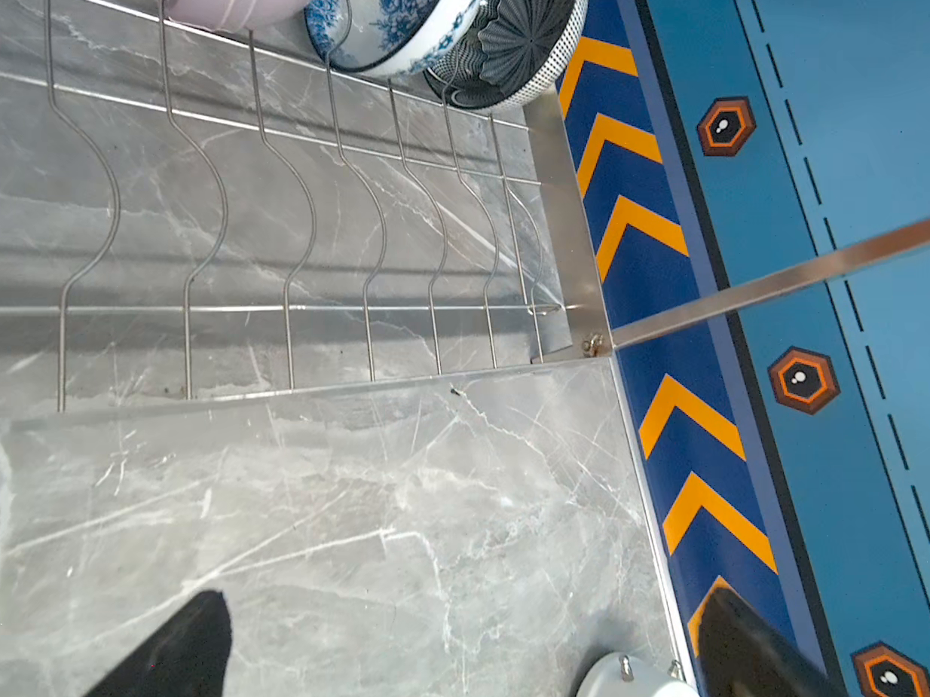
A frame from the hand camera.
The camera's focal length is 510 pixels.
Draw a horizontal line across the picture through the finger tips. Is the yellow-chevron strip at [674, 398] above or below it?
Above.
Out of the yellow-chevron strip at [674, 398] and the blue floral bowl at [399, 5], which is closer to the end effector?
The blue floral bowl.
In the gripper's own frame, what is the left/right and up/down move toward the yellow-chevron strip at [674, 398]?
18.7 cm right, 17.0 cm down.
